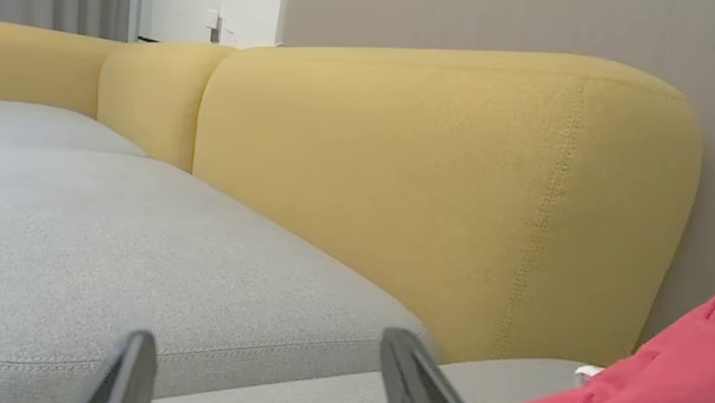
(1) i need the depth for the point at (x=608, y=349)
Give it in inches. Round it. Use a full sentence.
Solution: From the lens, the point at (x=608, y=349) is about 32 in away.
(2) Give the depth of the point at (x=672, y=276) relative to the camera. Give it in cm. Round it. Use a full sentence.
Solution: The z-distance from the camera to the point at (x=672, y=276) is 87 cm.
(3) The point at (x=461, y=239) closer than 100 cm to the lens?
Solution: Yes.
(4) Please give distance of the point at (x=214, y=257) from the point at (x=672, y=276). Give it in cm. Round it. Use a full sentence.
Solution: From the point at (x=214, y=257) to the point at (x=672, y=276) it is 64 cm.
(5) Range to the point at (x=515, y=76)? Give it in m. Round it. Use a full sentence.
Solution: Looking through the camera, the point at (x=515, y=76) is about 0.78 m away.
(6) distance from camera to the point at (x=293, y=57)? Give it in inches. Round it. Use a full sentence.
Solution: Looking through the camera, the point at (x=293, y=57) is about 50 in away.
